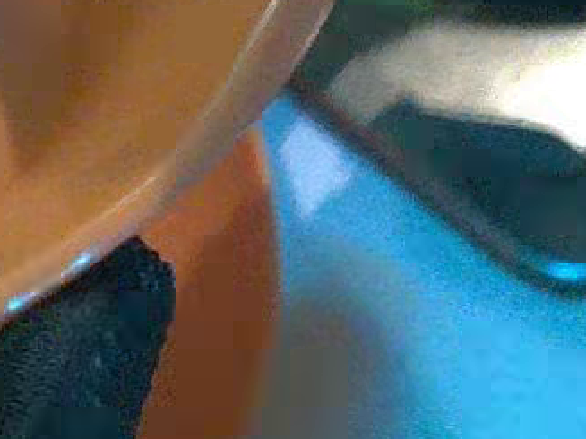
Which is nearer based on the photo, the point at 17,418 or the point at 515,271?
the point at 17,418

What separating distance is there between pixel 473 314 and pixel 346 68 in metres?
0.07

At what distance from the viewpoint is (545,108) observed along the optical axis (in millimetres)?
178

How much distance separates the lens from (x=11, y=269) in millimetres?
78

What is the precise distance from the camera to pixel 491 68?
182 mm

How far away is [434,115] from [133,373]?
11.4cm

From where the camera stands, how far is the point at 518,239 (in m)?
0.16

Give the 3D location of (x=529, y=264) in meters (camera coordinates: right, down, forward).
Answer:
(0.052, 0.010, 0.158)

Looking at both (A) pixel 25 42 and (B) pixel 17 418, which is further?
(A) pixel 25 42

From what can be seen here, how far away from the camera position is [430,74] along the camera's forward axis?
7.08 inches

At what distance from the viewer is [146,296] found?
84 mm

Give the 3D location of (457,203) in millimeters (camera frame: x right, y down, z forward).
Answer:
(37, -4, 162)

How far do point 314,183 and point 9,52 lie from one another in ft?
0.23

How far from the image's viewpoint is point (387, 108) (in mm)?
174

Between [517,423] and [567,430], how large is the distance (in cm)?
1.1

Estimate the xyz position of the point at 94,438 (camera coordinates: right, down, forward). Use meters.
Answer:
(-0.020, 0.022, 0.072)

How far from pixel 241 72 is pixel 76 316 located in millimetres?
34

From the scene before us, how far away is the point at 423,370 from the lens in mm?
144

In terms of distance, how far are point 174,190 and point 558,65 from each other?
13.4 centimetres

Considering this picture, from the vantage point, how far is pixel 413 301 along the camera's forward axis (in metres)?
0.15
